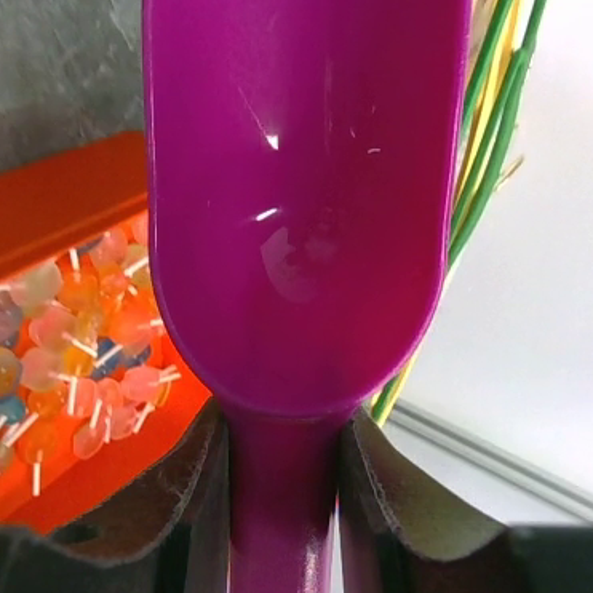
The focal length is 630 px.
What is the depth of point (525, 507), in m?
0.763
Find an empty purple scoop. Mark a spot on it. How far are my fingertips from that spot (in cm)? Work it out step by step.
Where the fingertips would meet: pixel (286, 405), depth ~ 14.9 cm
Empty purple scoop: pixel (290, 173), depth ~ 11.4 cm
Ahead = object depth - fingertip depth = 11.4 - 14.9 = -3.5 cm
Right of the fingertips ~ 0.1 cm
Down from the fingertips ~ -4.7 cm
Straight-line distance = sqrt(ahead**2 + right**2 + down**2) = sqrt((-3.5)**2 + 0.1**2 + (-4.7)**2) = 5.9 cm
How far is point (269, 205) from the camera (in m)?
0.115
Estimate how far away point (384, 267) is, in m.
0.117
